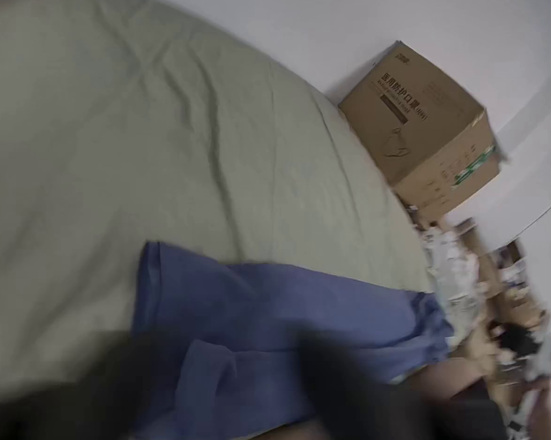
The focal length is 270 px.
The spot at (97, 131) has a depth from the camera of 213 mm.
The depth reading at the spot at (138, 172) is 222 mm.
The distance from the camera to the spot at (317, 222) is 394 mm.
